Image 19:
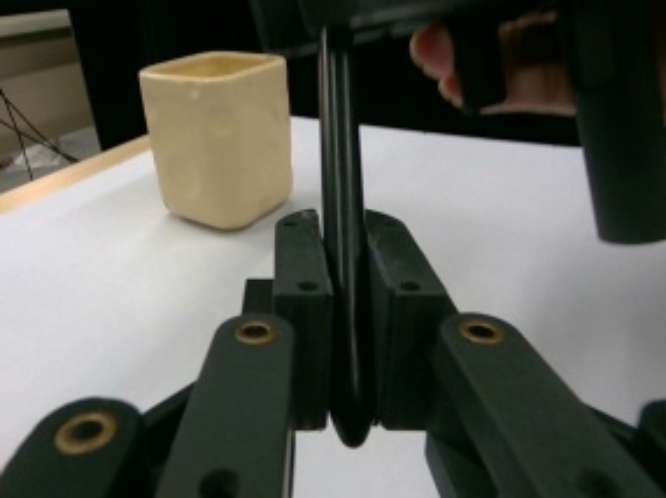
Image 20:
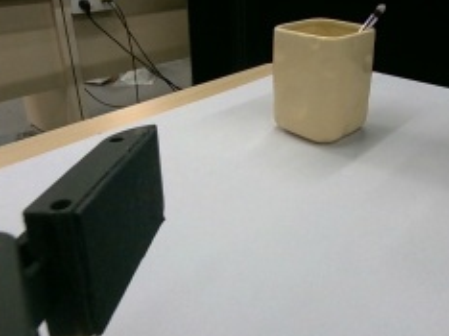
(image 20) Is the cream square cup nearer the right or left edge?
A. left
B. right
B.
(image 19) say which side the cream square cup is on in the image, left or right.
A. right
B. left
B.
